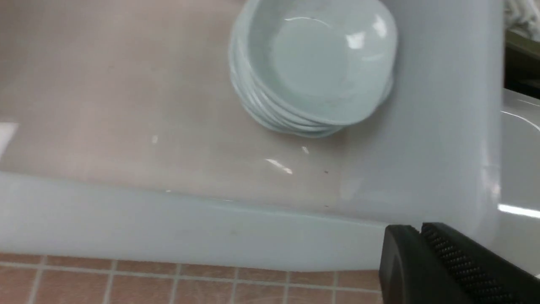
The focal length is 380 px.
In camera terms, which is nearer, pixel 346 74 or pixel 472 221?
pixel 472 221

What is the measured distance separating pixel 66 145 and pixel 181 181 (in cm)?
8.9

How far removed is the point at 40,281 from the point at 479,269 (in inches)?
11.45

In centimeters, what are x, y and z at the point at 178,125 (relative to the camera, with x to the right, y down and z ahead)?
(-7.9, -2.6, 32.4)

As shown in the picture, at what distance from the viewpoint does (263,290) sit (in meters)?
0.330

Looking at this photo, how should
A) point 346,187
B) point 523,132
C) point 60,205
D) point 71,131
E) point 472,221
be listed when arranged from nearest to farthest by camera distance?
point 60,205 → point 472,221 → point 71,131 → point 346,187 → point 523,132

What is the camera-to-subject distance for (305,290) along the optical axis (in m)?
0.343

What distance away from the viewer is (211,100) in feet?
1.107

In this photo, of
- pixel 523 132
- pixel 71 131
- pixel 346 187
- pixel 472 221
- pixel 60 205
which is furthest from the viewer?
pixel 523 132

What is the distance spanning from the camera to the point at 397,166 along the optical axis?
0.311 metres

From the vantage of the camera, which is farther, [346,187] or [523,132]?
[523,132]

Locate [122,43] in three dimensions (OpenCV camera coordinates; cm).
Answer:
(-12.4, -9.4, 31.9)

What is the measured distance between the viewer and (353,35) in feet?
1.058

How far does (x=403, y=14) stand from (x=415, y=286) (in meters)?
0.319

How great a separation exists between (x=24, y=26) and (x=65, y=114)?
76 mm

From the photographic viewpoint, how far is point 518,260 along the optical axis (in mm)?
440

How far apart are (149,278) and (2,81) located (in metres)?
0.185

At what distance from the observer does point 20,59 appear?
0.956ft

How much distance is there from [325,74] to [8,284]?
0.285 m

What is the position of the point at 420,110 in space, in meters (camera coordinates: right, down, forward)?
(0.117, -0.036, 0.300)

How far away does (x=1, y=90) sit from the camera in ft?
0.928

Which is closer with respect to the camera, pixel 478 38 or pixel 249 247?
pixel 249 247

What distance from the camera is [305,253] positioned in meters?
0.186
